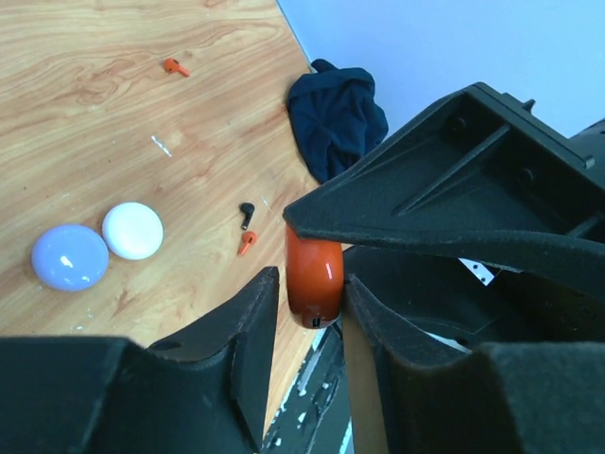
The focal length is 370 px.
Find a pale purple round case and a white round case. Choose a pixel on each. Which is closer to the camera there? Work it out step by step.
Pale purple round case: pixel (69, 257), depth ≈ 26.2 cm
White round case: pixel (132, 230), depth ≈ 30.5 cm
Comparison: 26.2 < 30.5
Answer: pale purple round case
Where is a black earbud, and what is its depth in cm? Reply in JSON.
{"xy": [247, 214], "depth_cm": 43.3}
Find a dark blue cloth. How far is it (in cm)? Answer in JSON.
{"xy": [336, 109], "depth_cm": 57.1}
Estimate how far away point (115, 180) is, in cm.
32.4
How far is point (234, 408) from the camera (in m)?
0.066
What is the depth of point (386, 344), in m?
0.075
